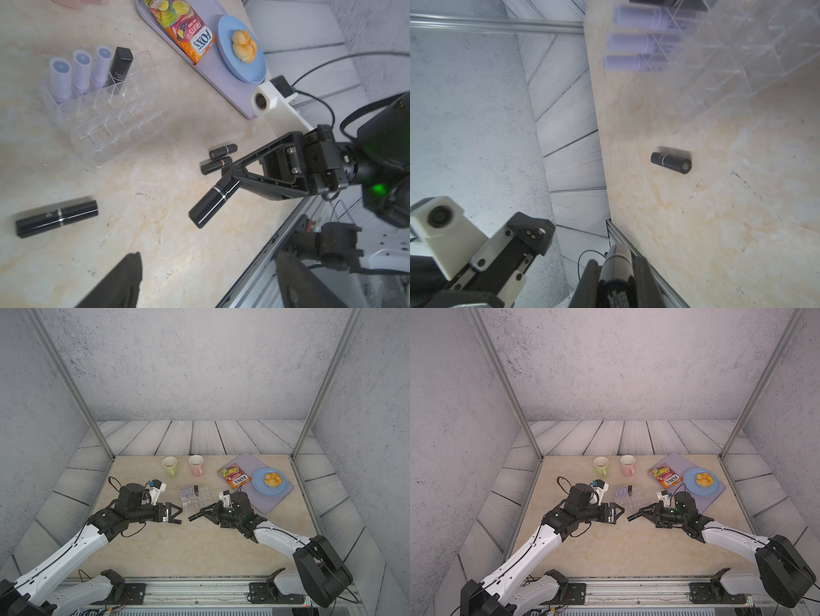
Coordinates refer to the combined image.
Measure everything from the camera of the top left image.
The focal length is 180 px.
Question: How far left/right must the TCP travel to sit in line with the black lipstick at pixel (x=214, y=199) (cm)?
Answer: 1.1 cm right

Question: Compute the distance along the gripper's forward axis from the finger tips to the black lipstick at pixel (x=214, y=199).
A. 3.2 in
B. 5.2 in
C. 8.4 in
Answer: A. 3.2 in

